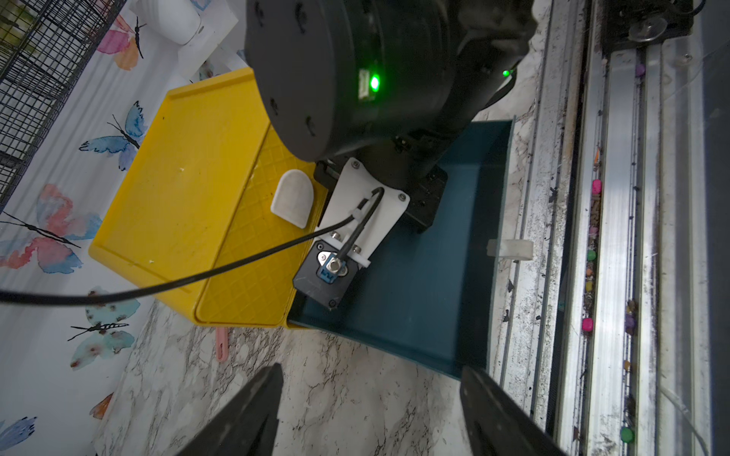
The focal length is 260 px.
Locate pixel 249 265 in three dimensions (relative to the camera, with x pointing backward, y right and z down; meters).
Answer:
(-0.172, -0.080, 0.021)

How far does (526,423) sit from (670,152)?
0.33 metres

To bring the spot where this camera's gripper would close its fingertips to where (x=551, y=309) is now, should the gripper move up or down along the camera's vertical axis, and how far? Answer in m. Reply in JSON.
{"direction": "down", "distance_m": 0.025}

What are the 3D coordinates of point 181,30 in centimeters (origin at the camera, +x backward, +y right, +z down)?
(-50.4, -36.9, -37.2)

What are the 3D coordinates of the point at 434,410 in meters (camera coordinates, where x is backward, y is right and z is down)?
(-0.270, 0.070, 0.176)

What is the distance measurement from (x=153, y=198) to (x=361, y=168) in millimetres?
183

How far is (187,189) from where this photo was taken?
0.20m

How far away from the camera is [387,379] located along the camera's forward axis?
30.1 cm

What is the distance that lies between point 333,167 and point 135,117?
60.8 cm

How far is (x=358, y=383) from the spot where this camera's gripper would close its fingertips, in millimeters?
252

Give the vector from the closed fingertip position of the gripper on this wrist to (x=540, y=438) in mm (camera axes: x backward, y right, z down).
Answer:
(34, 41, -4)

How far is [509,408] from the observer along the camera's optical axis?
7.1 centimetres

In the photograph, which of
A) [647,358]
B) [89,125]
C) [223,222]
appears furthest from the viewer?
[89,125]

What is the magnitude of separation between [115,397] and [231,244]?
64.9 centimetres

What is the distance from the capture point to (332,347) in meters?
0.34

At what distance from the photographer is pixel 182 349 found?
48.0 centimetres

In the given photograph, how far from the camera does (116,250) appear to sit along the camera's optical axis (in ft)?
0.72

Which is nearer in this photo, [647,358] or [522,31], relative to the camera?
[522,31]

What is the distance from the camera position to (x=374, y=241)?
177 millimetres

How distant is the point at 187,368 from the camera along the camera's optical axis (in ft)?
1.50

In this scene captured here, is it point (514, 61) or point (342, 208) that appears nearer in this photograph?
point (514, 61)

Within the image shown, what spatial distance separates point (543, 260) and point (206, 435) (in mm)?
323

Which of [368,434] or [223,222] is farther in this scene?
[368,434]

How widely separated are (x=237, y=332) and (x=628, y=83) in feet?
2.01

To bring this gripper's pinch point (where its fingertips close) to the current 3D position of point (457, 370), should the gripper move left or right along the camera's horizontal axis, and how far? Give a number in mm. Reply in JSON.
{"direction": "right", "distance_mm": 71}

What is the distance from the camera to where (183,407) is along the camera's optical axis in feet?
1.42

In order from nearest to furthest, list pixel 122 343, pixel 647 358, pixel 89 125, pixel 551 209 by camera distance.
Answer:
pixel 647 358, pixel 551 209, pixel 89 125, pixel 122 343
